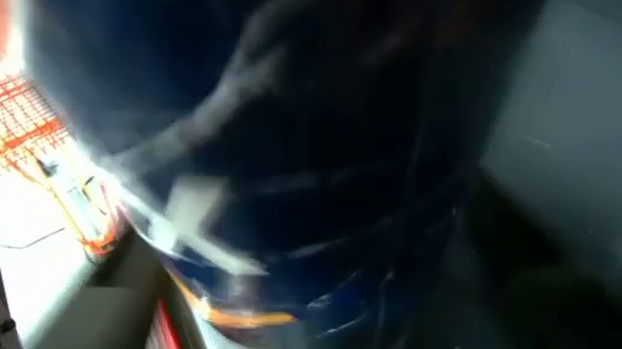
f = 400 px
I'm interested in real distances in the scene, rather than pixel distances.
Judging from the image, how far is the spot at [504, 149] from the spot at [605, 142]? Roughly 1.9 inches.
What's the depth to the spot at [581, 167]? Roughly 7.8 inches.
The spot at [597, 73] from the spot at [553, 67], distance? Roughly 0.9 inches.
